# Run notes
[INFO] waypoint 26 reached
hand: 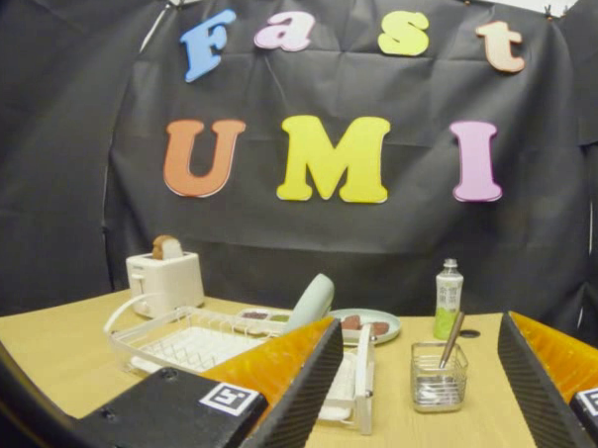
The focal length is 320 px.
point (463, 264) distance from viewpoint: 35.5 inches.
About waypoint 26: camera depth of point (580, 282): 29.8 inches.
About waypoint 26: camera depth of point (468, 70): 35.0 inches.
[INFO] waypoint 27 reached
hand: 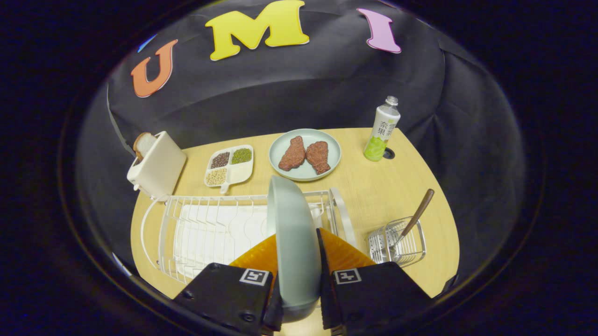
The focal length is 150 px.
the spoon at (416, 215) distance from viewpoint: 7.1 inches.
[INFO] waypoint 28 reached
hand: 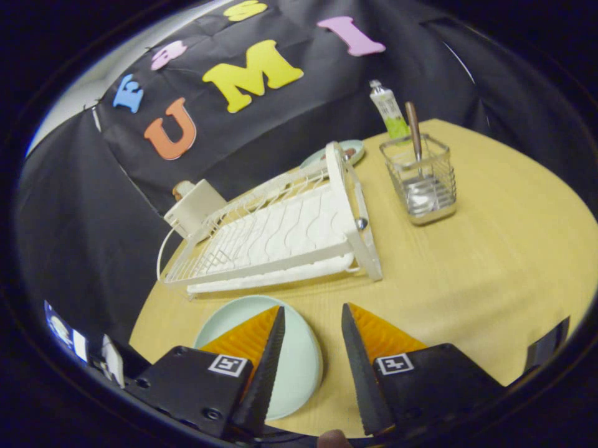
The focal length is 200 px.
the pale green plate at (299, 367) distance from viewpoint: 5.9 inches.
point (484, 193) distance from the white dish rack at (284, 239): 13.7 inches.
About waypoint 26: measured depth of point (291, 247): 39.9 inches.
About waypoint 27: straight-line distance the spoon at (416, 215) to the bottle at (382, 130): 9.5 inches.
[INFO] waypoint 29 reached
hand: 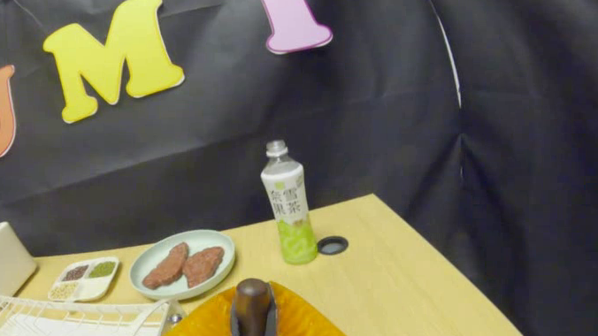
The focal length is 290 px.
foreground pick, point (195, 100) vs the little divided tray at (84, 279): The little divided tray at (84, 279).
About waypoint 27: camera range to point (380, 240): 8.9 inches.
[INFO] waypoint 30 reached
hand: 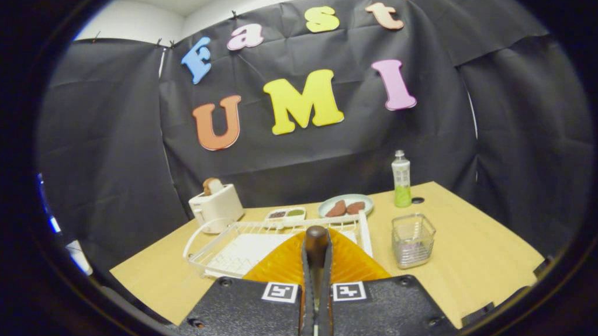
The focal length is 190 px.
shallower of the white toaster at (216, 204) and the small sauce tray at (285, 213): The white toaster.
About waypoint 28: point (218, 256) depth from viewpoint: 16.8 inches.
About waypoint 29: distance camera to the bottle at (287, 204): 15.7 inches.
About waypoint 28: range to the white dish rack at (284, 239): 13.8 inches.
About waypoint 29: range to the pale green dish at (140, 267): 17.6 inches.
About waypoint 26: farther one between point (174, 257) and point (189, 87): Point (189, 87).
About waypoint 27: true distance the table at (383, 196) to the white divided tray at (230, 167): 17.1 inches.
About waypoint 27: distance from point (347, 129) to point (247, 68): 17.9 inches.
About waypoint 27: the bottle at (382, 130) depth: 12.6 inches.
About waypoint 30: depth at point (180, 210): 39.3 inches.
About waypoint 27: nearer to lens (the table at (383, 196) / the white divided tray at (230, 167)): The table.
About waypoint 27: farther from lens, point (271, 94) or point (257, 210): Point (271, 94).
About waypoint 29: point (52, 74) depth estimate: 19.3 inches.
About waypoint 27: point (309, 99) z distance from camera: 20.7 inches.
